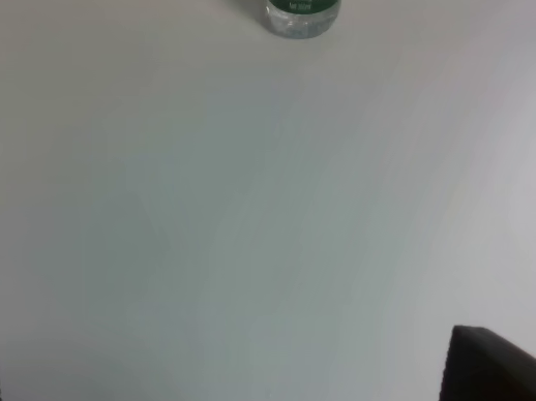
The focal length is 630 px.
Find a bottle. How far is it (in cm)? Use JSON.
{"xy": [302, 11], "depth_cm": 49.6}
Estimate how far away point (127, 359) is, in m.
0.346
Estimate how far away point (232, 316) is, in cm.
36.1
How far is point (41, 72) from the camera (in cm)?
49.5
